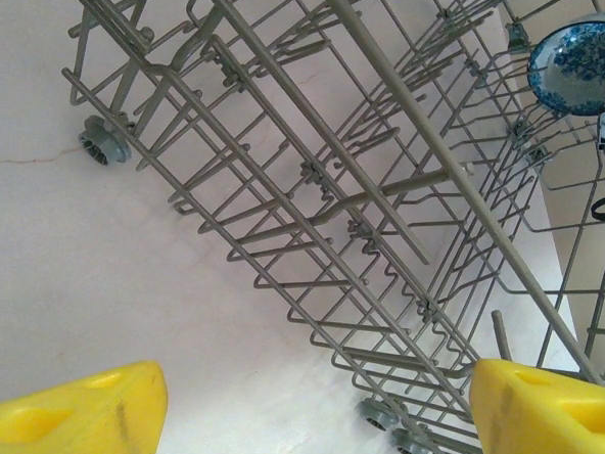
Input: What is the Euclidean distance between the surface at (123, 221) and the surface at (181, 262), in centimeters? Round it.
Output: 5
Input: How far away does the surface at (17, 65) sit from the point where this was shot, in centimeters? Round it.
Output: 27
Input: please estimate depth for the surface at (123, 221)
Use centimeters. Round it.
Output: 30
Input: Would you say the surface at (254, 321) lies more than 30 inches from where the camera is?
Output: No.
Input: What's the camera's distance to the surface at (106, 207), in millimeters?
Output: 291
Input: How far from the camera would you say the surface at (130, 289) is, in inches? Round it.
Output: 11
